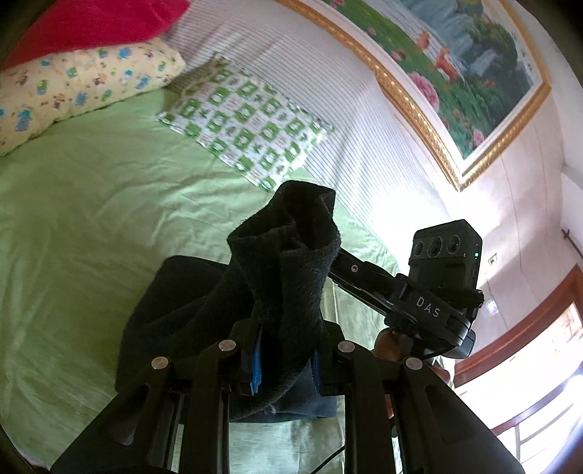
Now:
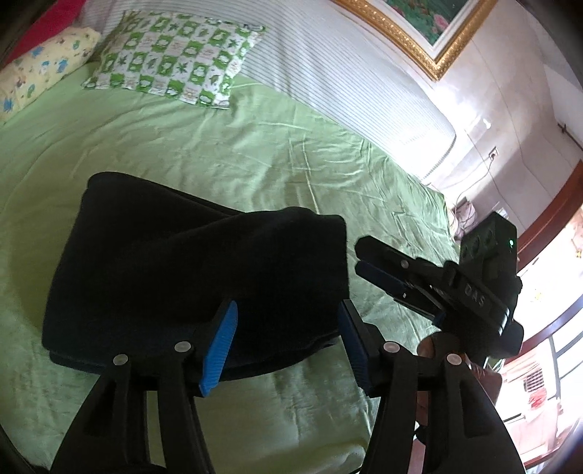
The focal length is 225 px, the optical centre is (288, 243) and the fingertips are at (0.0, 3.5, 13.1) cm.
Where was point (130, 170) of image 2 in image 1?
[206, 253]
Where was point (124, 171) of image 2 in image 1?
[201, 254]
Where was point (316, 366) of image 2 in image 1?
[317, 428]
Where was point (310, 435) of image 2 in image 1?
[305, 470]
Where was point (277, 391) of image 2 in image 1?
[291, 440]
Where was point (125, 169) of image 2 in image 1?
[202, 251]
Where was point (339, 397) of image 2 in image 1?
[328, 450]
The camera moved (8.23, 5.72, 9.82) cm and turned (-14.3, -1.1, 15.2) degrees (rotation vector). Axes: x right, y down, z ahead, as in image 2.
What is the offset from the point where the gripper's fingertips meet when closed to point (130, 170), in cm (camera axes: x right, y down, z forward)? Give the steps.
Match in image 1: (206, 253)
Lens distortion: too large to triangulate
Depth by eye ≈ 22.8 cm
Right of the camera ≈ -20.5 cm
Down from the camera ≈ -9.5 cm
Offset = (right, down, depth) - fingertips = (-20.5, -9.5, 22.8) - (0.0, 3.5, 13.1) = (-20.5, -13.0, 9.7) cm
Would the fingertips close on that exact spot? no
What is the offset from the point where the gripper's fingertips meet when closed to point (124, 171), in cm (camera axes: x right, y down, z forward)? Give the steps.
Match in image 1: (201, 254)
Lens distortion: too large to triangulate
Depth by eye ≈ 22.0 cm
Right of the camera ≈ -21.0 cm
Down from the camera ≈ -9.2 cm
Offset = (right, down, depth) - fingertips = (-21.0, -9.2, 22.0) - (0.0, 3.5, 13.1) = (-21.0, -12.7, 8.9) cm
Would the fingertips close on that exact spot? no
